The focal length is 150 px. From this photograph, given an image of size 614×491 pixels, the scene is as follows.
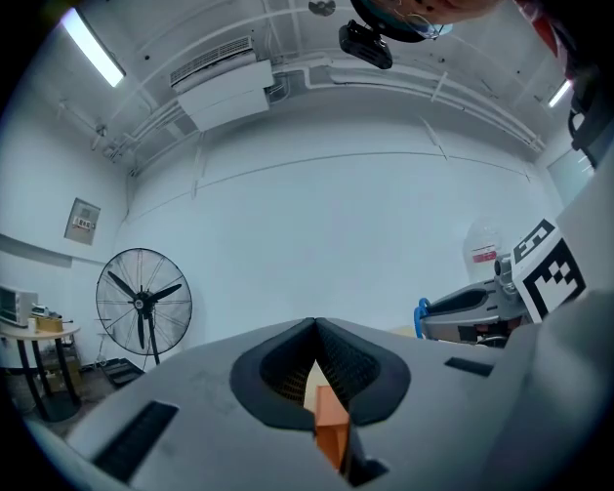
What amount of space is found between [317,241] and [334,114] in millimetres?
1440

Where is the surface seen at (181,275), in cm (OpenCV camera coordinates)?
(-88.4, 21.0, 84.6)

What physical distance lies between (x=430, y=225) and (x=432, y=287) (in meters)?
0.452

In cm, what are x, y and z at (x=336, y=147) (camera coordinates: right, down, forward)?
(24.9, -85.0, 112.8)

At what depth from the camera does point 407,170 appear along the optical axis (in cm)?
100.5

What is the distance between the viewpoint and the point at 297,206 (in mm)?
1024

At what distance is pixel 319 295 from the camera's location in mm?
868

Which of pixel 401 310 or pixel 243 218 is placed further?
pixel 243 218

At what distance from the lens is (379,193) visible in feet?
3.215

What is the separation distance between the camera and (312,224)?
0.980 m

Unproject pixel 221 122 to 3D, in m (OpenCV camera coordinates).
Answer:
(-0.907, -1.287, 1.153)

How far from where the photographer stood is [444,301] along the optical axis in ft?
0.478

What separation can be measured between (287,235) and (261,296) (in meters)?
0.435

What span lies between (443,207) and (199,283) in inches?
78.99

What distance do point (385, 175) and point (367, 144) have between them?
0.365m

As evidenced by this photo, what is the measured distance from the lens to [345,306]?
836mm

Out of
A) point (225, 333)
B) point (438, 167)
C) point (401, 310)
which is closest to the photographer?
point (401, 310)

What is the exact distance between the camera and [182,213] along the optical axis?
3.796 feet

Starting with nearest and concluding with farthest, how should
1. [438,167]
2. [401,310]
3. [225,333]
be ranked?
[401,310], [225,333], [438,167]

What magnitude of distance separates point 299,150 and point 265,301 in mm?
1234

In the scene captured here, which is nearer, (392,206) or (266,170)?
(392,206)

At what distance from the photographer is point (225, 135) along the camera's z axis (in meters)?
1.380

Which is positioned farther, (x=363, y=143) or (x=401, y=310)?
(x=363, y=143)
